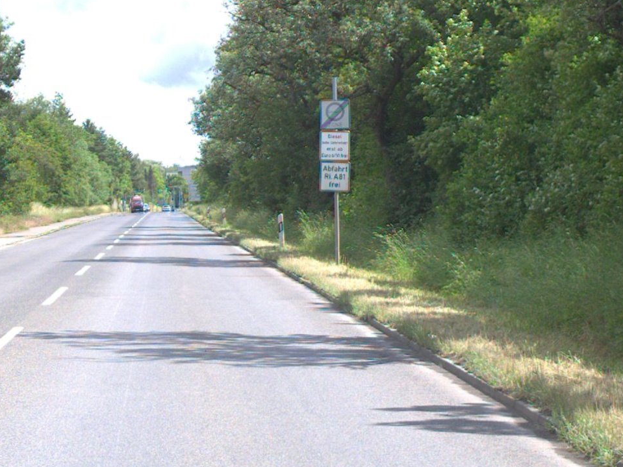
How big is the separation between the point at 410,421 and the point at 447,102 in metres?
39.5

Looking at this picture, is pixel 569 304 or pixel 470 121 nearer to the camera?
pixel 569 304

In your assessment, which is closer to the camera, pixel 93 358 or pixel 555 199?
pixel 93 358

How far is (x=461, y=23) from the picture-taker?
51.5 metres

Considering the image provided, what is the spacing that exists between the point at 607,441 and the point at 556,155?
29.3 meters

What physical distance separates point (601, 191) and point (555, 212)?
8.15 feet

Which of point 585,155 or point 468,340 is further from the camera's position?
point 585,155

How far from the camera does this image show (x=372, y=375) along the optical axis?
63.4ft

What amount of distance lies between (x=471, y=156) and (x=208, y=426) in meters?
34.8

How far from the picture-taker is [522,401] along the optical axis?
1654 centimetres

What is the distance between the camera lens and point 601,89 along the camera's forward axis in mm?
37737

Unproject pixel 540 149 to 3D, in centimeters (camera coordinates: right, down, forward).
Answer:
(429, -157, 4202)

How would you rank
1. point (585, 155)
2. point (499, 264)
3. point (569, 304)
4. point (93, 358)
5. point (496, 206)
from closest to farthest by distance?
point (93, 358), point (569, 304), point (499, 264), point (585, 155), point (496, 206)

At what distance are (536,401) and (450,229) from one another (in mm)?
29863

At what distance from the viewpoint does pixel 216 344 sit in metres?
22.7

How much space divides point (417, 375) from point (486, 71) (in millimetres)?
29768

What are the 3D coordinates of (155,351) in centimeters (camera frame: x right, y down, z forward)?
(-153, 115, 2182)

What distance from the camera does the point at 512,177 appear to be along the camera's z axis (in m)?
43.8

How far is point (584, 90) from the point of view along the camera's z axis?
40255 millimetres

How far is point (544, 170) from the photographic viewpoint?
42.6m

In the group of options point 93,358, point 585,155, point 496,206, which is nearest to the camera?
point 93,358

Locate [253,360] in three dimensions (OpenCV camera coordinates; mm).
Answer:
(-534, 1156, 20393)

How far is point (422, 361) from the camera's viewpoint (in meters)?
20.9
